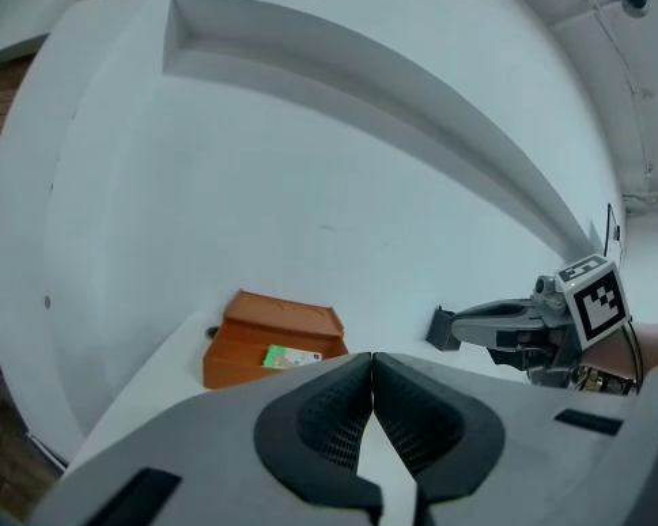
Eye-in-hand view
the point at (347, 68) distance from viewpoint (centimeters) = 45.3
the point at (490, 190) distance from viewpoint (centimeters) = 64.5
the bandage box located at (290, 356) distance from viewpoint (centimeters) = 38.6
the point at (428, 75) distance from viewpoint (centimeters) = 37.7
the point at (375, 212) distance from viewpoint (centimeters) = 56.8
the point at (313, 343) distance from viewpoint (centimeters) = 44.4
